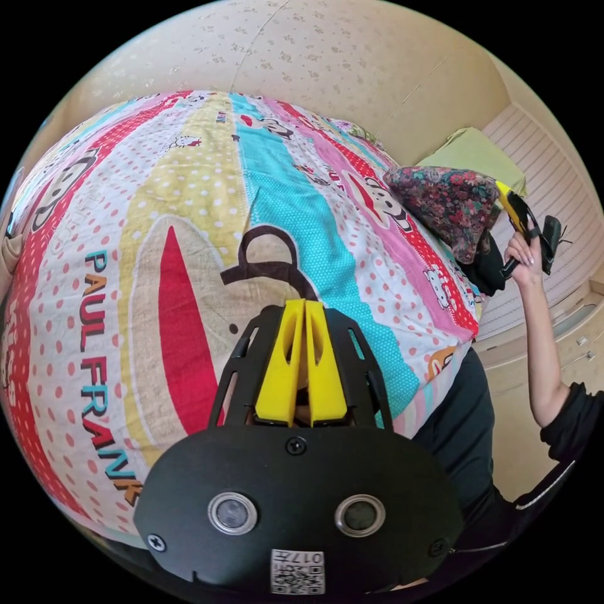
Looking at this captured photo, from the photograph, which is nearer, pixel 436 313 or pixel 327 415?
pixel 327 415

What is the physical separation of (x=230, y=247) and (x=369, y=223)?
258 millimetres

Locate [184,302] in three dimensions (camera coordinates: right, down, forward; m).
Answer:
(-0.079, -0.004, 0.103)

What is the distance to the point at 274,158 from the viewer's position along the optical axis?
9.86 inches

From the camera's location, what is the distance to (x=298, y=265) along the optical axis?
16.4 cm

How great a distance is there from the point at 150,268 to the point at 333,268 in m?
0.159

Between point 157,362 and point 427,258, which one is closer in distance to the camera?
point 157,362

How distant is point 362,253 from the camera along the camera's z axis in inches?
7.84

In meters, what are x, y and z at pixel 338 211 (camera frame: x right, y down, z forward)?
(0.051, -0.139, 0.232)

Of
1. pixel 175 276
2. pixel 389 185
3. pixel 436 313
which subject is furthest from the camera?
pixel 389 185

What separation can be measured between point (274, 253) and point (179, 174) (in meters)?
0.163

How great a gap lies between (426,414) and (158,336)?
27.5 cm

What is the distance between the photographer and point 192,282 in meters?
0.110

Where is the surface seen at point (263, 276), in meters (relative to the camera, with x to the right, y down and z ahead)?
(-0.032, -0.026, 0.138)

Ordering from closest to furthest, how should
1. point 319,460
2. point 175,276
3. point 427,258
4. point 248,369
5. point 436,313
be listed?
point 319,460 → point 248,369 → point 175,276 → point 436,313 → point 427,258

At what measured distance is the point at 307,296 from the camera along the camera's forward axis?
0.159 meters

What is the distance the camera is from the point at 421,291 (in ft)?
0.833

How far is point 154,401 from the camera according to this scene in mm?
72

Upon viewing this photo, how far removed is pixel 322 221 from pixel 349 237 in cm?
4.3

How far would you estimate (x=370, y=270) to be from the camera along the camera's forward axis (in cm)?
19.5

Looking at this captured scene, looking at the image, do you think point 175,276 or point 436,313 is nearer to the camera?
point 175,276

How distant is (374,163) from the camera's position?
0.656 m

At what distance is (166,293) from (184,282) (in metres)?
0.015
